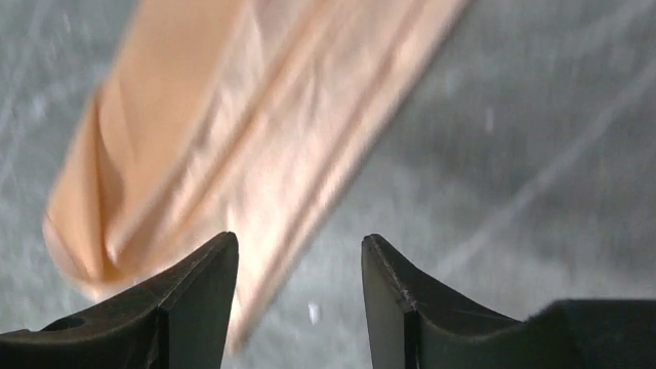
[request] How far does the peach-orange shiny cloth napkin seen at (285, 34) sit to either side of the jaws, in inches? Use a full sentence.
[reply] In the left-right direction, the peach-orange shiny cloth napkin seen at (285, 34) is displaced from the claw by 0.4 in to the left.
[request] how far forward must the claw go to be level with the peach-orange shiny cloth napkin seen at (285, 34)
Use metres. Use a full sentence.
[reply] To be level with the peach-orange shiny cloth napkin seen at (285, 34), the gripper must still advance 0.124 m.
